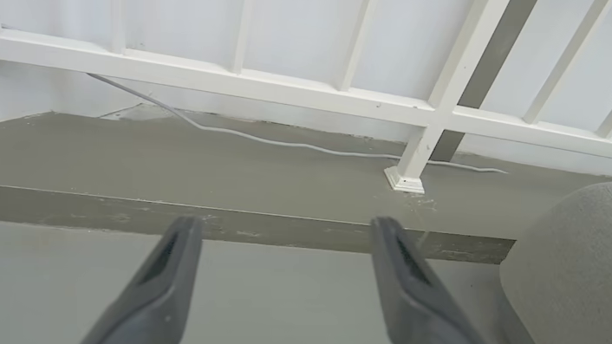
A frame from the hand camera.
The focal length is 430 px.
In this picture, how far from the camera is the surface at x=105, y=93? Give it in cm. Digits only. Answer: 83.5
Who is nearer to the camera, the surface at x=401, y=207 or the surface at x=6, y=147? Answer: surface at x=6, y=147
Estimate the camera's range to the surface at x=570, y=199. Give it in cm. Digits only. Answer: 61.0
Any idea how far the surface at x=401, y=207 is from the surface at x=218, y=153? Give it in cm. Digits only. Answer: 37.5
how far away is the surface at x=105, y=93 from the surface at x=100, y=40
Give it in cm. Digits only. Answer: 10.1
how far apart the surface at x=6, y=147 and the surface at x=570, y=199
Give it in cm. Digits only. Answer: 88.2
